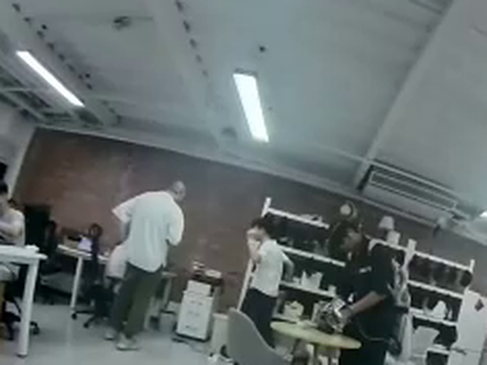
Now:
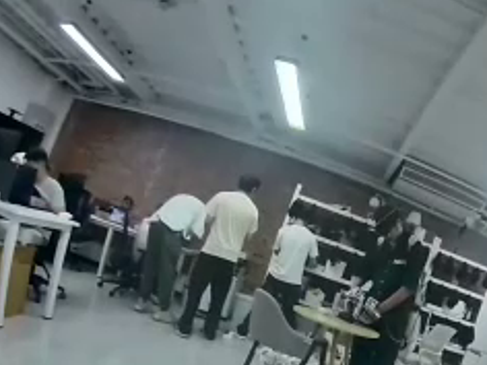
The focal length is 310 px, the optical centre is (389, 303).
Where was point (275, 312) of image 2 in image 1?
[250, 330]
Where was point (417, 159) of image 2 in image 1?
[385, 164]
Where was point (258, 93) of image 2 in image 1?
[220, 109]
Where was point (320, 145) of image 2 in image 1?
[286, 156]
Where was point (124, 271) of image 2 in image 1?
[98, 300]
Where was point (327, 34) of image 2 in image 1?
[284, 43]
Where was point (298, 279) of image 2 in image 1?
[275, 293]
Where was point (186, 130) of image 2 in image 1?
[150, 152]
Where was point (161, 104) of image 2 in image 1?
[123, 126]
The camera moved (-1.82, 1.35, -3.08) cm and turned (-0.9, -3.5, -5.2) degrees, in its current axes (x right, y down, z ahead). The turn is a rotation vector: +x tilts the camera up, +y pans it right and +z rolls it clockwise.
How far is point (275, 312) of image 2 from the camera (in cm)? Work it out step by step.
Same point in image 1: (250, 330)
Lens distortion: too large to triangulate
Depth ~ 154.1 cm
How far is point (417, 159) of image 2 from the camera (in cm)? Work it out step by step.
Same point in image 1: (385, 164)
Lens distortion: too large to triangulate
Depth ~ 396.6 cm
